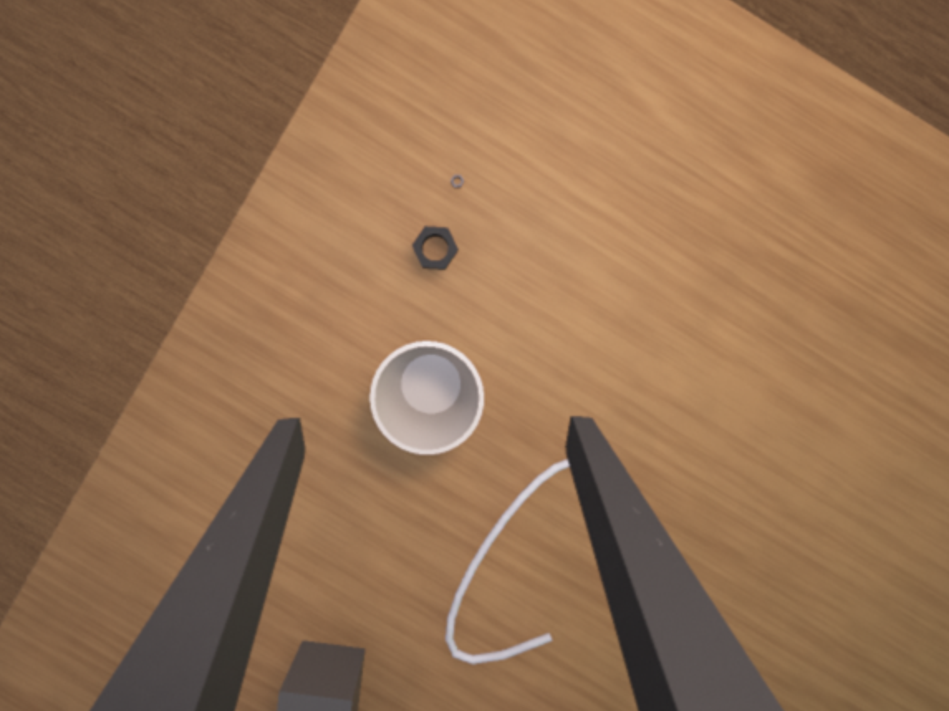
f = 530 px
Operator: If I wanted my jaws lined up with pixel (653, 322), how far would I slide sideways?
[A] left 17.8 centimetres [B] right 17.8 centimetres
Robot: [B]
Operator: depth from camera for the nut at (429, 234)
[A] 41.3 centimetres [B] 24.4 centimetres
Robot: [A]
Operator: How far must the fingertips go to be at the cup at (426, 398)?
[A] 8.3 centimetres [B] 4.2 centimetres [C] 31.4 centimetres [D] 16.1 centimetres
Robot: [C]
